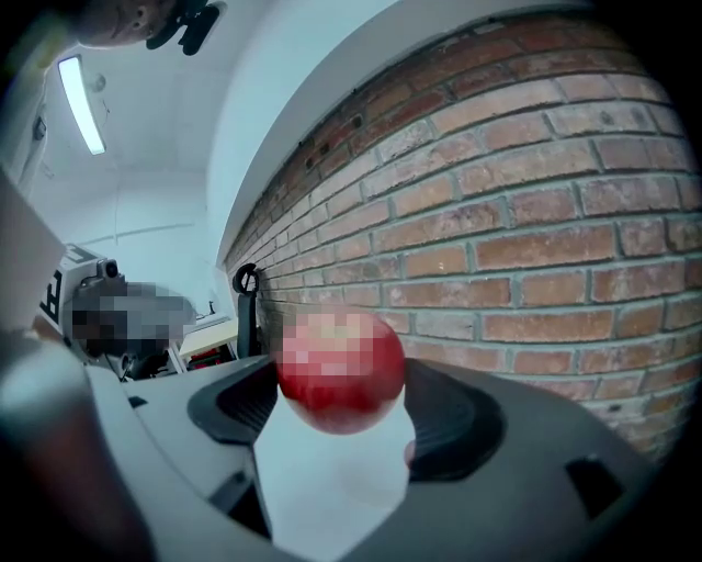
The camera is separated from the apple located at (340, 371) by 2.5 inches.
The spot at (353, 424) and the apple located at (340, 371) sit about 1.5 inches from each other.
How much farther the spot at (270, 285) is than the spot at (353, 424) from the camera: 29.1 inches.
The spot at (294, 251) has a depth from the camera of 22.8 inches.
